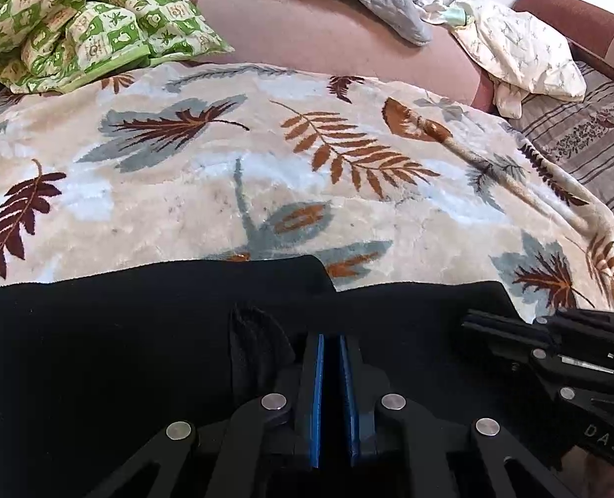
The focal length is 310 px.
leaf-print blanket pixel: (222, 175)
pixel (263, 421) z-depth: 65 mm
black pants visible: yes
